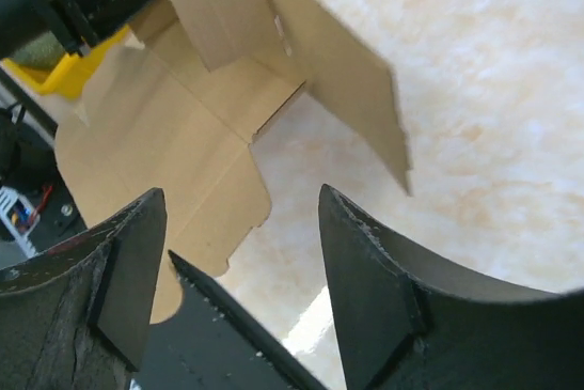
Q: Test item: indicate whether the paper box seen at [169, 118] is located left or right of the gripper.
(A) right (B) left
A: (B) left
Q: In the direction the gripper is pointing, how far off is the paper box seen at [169, 118]?
(A) 142 millimetres (B) 635 millimetres (C) 1341 millimetres (D) 300 millimetres
A: (A) 142 millimetres
